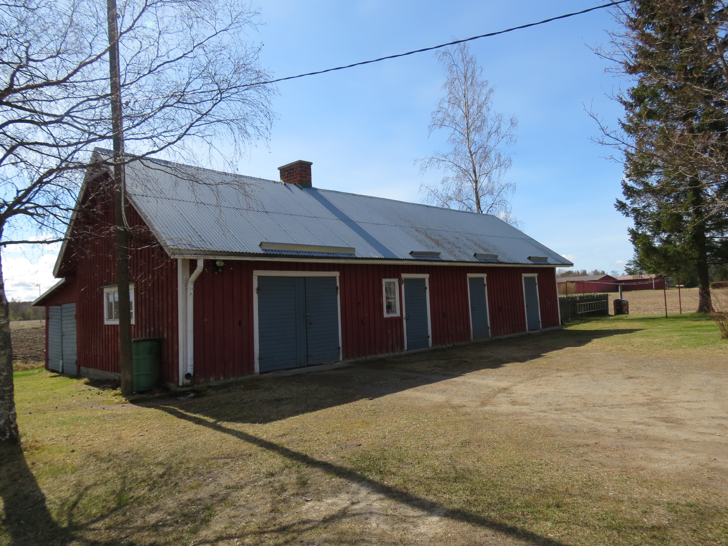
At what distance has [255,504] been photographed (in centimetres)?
393

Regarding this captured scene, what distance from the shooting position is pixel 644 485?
3.88 m

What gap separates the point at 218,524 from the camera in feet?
11.9

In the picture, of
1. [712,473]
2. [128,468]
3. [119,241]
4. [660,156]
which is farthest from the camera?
[660,156]

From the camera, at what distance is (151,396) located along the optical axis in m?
8.78

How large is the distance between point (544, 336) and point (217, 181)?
12497mm

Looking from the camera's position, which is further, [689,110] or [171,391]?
[689,110]

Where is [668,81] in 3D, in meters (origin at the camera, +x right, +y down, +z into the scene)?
(6.86, -4.30, 10.55)

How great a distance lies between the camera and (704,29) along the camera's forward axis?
35.3 ft

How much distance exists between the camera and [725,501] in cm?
352

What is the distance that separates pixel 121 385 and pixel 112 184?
3.88 metres

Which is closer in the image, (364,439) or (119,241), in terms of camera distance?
(364,439)

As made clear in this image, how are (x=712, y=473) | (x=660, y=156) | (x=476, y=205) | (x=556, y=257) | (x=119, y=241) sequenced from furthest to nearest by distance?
(x=476, y=205) > (x=556, y=257) > (x=660, y=156) > (x=119, y=241) > (x=712, y=473)

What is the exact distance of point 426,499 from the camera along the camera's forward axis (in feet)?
12.6

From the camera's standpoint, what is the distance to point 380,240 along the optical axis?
1376 cm

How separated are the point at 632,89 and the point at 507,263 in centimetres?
1043

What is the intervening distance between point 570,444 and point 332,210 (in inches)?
424

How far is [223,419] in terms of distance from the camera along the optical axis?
22.4ft

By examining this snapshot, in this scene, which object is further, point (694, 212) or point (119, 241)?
point (694, 212)

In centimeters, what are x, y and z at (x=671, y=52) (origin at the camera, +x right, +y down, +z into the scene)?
(716, -513, 1091)

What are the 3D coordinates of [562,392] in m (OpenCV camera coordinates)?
(3.26, 1.96, 7.70)

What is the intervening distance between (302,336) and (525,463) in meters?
7.17

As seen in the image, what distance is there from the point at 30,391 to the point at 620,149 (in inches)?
596
